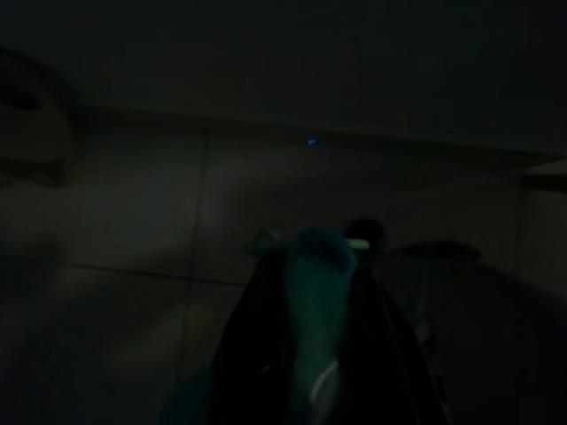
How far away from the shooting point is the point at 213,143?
62.2cm

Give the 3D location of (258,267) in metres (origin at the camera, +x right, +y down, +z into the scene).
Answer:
(-0.006, 0.013, 0.084)

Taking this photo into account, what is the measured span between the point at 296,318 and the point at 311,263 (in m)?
0.014

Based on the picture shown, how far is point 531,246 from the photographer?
1.974 ft

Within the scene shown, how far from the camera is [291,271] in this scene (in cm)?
8.0

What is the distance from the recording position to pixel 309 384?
0.215 feet

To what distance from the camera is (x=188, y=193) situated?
2.060 ft

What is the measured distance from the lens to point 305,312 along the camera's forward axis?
7.2 centimetres

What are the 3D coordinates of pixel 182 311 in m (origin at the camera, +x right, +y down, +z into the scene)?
(-0.182, 0.179, 0.639)

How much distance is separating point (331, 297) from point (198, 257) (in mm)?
579

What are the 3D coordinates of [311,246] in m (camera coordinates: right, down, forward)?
(0.007, 0.008, 0.084)

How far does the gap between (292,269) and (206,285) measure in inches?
22.80

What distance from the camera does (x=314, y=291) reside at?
76 millimetres

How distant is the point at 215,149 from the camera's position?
0.622 meters

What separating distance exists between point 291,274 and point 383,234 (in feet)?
1.786

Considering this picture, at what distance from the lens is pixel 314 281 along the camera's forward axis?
7.7 centimetres
